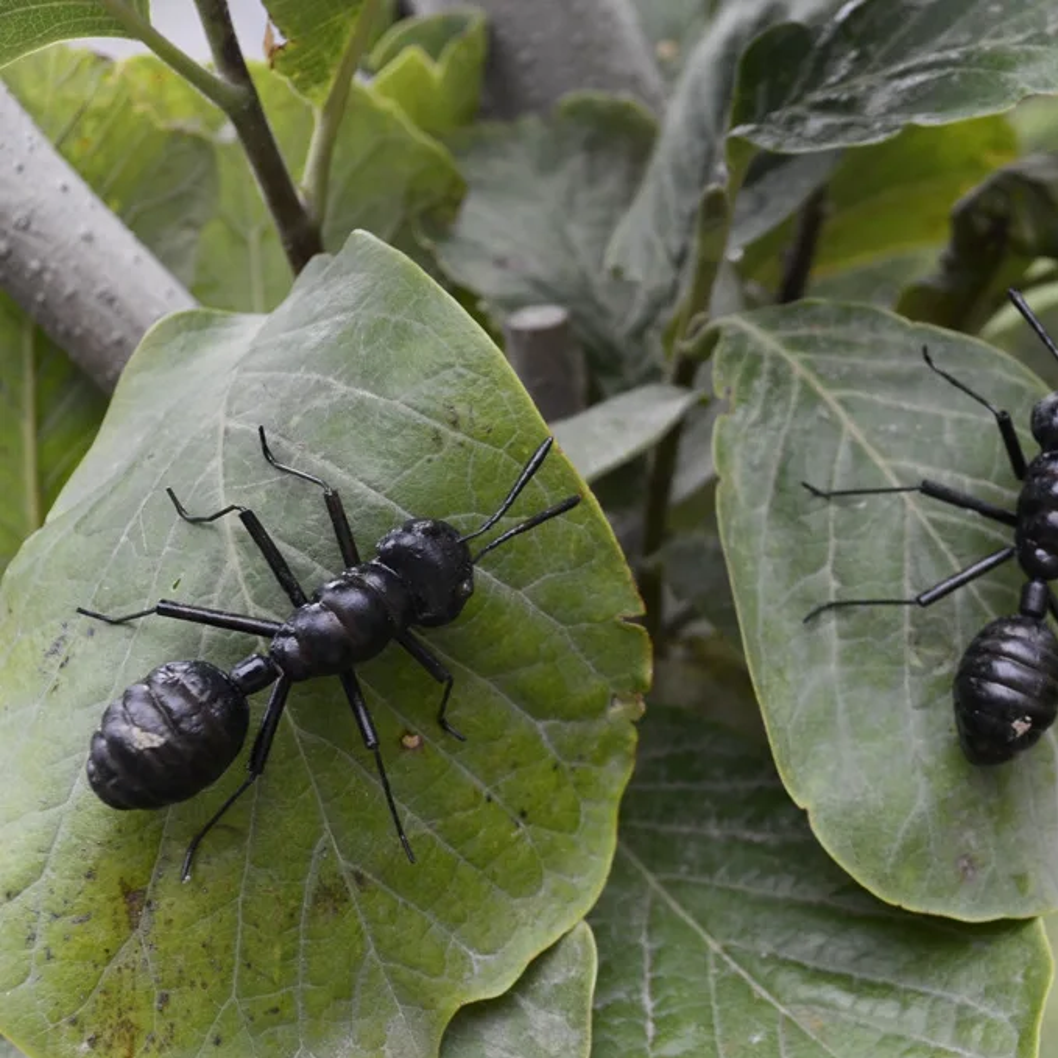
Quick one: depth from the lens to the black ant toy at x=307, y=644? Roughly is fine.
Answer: 32 centimetres
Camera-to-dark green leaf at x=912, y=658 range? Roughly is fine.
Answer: 37 centimetres
